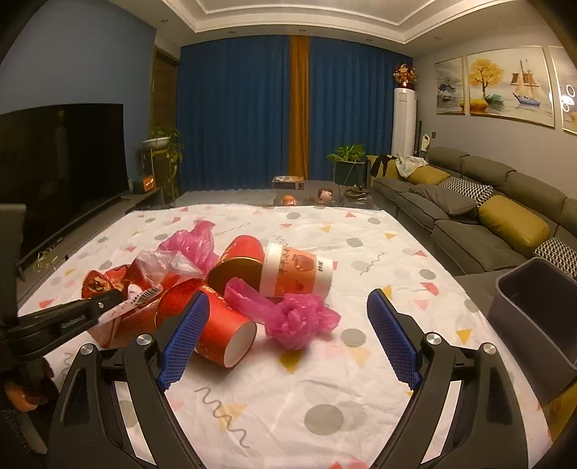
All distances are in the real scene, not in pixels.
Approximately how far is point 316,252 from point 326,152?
2.99 m

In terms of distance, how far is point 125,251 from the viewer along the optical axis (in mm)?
363

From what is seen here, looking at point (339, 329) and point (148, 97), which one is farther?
point (148, 97)

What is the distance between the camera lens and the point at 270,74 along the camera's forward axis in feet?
8.32

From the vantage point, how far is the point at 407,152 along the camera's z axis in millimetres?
2706

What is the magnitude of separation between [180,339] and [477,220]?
2029 mm

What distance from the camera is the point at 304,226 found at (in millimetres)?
477

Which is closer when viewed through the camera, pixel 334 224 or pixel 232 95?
pixel 334 224

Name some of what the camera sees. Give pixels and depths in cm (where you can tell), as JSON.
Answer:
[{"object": "patterned tablecloth", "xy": [325, 397], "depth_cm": 15.6}, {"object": "grey bin", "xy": [523, 325]}, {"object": "grey sofa", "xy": [469, 220], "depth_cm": 132.4}, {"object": "dark television", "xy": [61, 162]}]

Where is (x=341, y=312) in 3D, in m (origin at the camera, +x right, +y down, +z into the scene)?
(0.066, 0.092, 0.255)

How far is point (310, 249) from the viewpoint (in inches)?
15.40

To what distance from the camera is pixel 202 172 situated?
3.09 m

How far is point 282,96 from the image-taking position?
268.6cm

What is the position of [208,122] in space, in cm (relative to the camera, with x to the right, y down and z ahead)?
(-112.4, -163.7, 277.9)

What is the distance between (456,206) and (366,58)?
2.66 metres

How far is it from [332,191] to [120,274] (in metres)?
1.33

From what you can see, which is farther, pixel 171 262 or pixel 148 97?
pixel 148 97

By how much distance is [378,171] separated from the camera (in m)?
2.47
